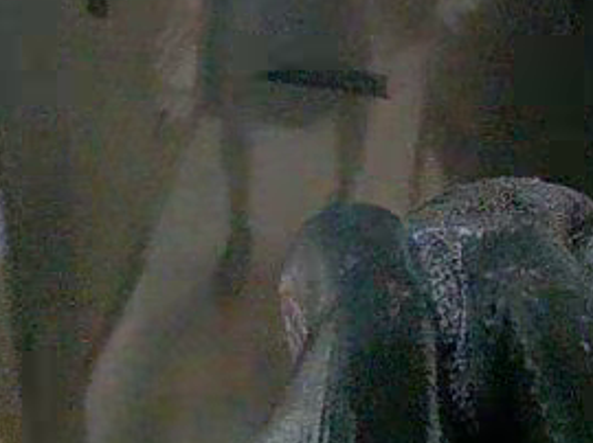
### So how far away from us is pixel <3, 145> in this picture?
0.661 m

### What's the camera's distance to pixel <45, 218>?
0.691 m

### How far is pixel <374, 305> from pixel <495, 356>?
0.011 m

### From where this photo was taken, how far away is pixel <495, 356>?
0.073 m

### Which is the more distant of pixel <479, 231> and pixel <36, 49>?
Pixel <36, 49>

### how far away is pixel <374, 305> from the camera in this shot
0.076 m

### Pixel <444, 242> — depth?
0.092 m

